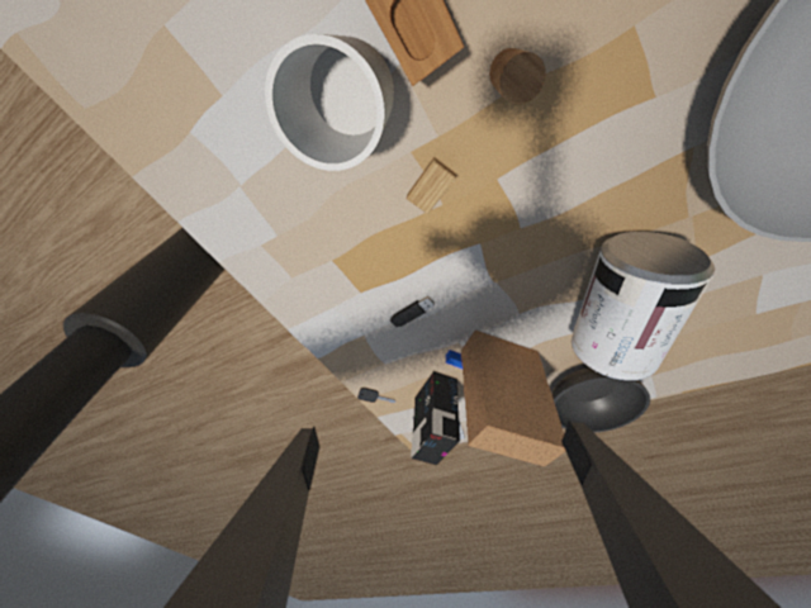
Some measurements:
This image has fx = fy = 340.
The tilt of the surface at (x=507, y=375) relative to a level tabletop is 90 degrees.
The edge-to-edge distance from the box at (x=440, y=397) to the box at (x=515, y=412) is 5 centimetres.
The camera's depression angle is 51 degrees.
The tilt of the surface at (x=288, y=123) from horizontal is 89 degrees.
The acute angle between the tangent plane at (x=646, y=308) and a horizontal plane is 21 degrees.
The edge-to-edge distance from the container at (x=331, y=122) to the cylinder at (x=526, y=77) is 6 centimetres.
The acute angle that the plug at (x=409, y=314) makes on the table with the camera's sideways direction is 40 degrees.
